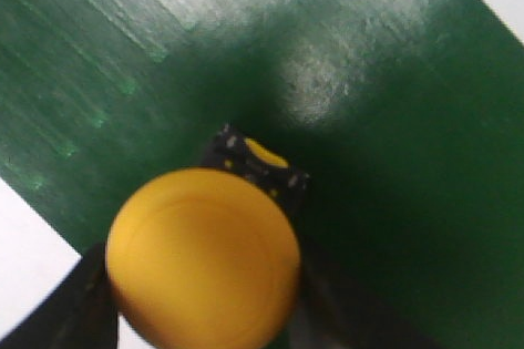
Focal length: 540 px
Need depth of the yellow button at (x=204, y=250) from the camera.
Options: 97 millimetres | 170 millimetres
97 millimetres
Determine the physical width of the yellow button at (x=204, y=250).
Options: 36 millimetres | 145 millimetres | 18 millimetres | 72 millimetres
36 millimetres
